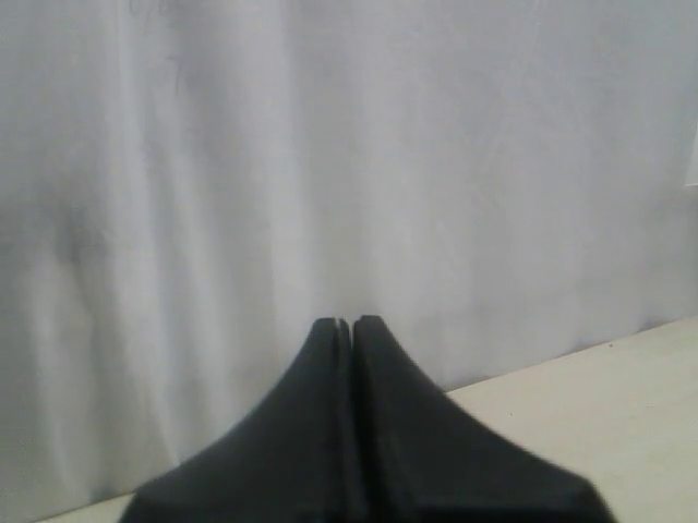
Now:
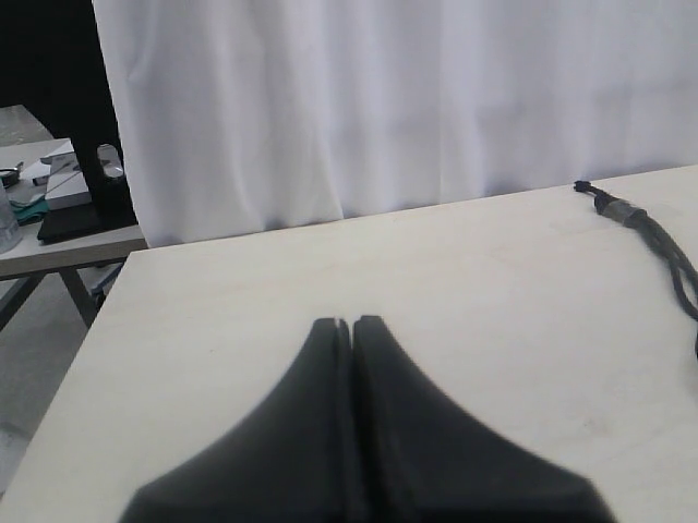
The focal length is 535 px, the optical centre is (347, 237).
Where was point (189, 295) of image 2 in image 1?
out of view
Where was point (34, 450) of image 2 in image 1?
out of view
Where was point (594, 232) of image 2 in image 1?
hidden
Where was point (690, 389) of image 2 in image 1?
out of view
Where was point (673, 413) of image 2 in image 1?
out of view
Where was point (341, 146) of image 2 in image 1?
[178, 400]
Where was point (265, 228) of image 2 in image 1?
[91, 499]
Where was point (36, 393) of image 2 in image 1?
out of view
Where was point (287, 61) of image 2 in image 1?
[117, 332]
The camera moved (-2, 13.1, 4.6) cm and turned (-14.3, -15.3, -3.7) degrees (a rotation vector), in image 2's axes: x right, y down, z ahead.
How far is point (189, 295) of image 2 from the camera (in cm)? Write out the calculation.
Match in image 1: out of view, so can't triangulate
Depth ≈ 57.2 cm
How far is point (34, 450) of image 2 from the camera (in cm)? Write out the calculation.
Match in image 1: out of view, so can't triangulate
Depth ≈ 39.5 cm
